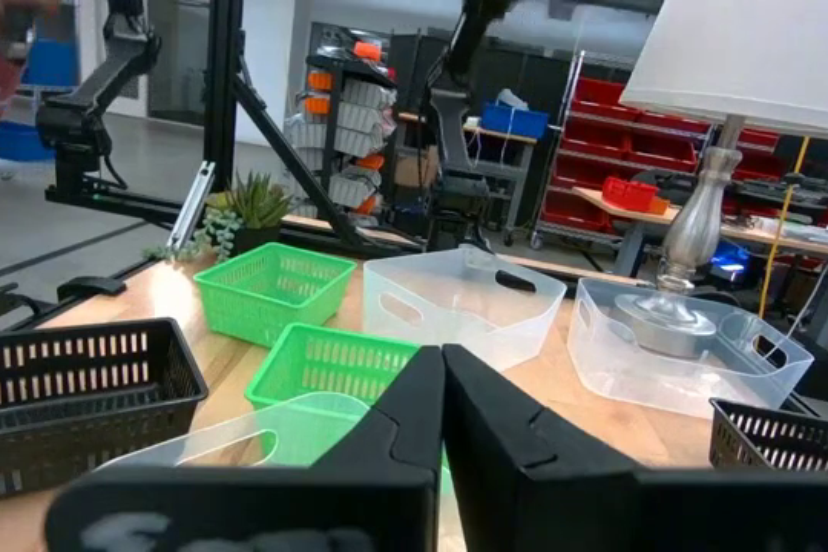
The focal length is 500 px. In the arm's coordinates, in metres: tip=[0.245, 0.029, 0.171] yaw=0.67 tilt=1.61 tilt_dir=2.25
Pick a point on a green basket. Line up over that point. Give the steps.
Green basket: pixel (270, 301)
Where the gripper would land: below the image
Error right in the image ≈ -0.098 m
Error up in the image ≈ 0.308 m
Image right, in the arm's axes = (cos(yaw), sin(yaw)) = (cos(0.67), sin(0.67)) = (0.784, 0.621)
Image up, in the arm's axes = (-sin(yaw), cos(yaw)) = (-0.621, 0.784)
Move = error right × image right + error up × image up = -0.098 × (0.784, 0.621) + 0.308 × (-0.621, 0.784) = (-0.268, 0.181) m
New position = tip + move = (0.245, 0.029) + (-0.268, 0.181) = (-0.023, 0.210) m
Distance to move = √((-0.268)² + 0.181²) = 0.323 m
Already lined up (within 0.02 m)? 0.323 ≥ 0.02, so no
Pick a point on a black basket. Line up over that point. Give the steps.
Black basket: pixel (28, 405)
Where the gripper would land: below the image
Error right in the image ≈ -0.233 m
Error up in the image ≈ 0.192 m
Image right, in the arm's axes = (cos(yaw), sin(yaw)) = (cos(0.67), sin(0.67)) = (0.784, 0.621)
Image up, in the arm's axes = (-sin(yaw), cos(yaw)) = (-0.621, 0.784)
Move = error right × image right + error up × image up = -0.233 × (0.784, 0.621) + 0.192 × (-0.621, 0.784) = (-0.302, 0.006) m
New position = tip + move = (0.245, 0.029) + (-0.302, 0.006) = (-0.057, 0.035) m
Distance to move = √((-0.302)² + 0.006²) = 0.302 m
Already lined up (within 0.02 m)? 0.302 ≥ 0.02, so no
